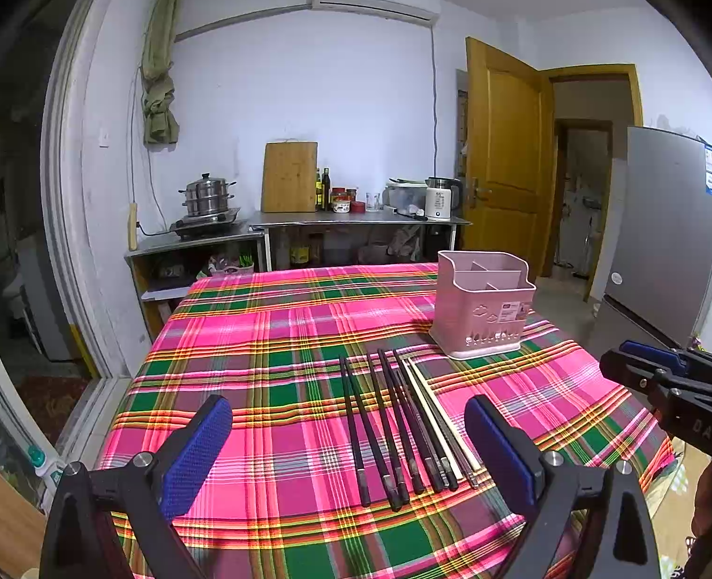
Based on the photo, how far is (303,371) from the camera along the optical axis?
374 mm

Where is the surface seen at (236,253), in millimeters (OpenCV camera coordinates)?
(-594, -186, 1356)

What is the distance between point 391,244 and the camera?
1.79 m

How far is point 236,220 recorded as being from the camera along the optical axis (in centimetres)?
144.9

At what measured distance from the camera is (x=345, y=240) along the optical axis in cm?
176.8

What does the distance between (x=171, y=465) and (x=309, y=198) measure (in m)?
1.72

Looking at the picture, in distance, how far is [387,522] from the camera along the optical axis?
0.19m

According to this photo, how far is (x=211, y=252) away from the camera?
4.511ft

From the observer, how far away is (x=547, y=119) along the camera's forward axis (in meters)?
1.50

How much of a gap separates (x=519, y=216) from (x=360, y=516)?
2039mm

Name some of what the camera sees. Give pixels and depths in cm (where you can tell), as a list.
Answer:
- fridge (659, 238)
- wooden door (503, 154): 153.1 cm
- steamer pot (206, 201): 129.0 cm
- pink divided utensil holder (483, 306): 38.0 cm
- plaid tablecloth (277, 343): 43.5 cm
- steel counter (353, 218): 148.4 cm

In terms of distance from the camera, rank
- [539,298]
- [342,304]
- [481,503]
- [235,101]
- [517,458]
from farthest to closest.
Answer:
[539,298] > [235,101] > [342,304] > [481,503] > [517,458]

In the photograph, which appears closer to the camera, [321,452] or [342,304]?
[321,452]

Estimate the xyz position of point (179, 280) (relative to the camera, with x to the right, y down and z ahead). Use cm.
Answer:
(-93.2, -6.3, 133.2)

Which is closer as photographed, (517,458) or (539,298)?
(517,458)

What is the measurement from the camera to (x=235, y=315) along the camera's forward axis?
510 mm

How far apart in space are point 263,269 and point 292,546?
51.30 inches

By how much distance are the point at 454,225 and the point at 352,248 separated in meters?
0.64
